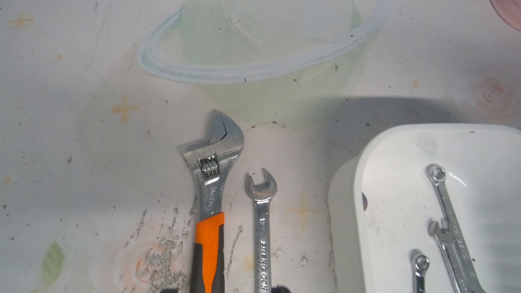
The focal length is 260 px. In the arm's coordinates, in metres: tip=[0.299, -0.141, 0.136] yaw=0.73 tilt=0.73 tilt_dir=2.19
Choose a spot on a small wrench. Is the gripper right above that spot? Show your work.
Small wrench: pixel (442, 235)
Going straight down, the gripper lands at: (210, 250)
Offset right in the picture ≈ 0.211 m
Offset up in the picture ≈ 0.010 m
Picture right, in the arm's axes = (cos(yaw), sin(yaw)) = (cos(0.73), sin(0.73)) = (0.745, 0.667)
Picture up, in the arm's axes = (-sin(yaw), cos(yaw)) = (-0.667, 0.745)
Move = offset right · picture right + offset up · picture up = 0.211 · (0.745, 0.667) + 0.010 · (-0.667, 0.745) = (0.151, 0.148) m
Target = tip + move = (0.299, -0.141) + (0.151, 0.148) = (0.450, 0.007) m
Distance to move = √(0.151² + 0.148²) = 0.211 m
Lined up (within 0.02 m)? 0.211 ≥ 0.02, so no
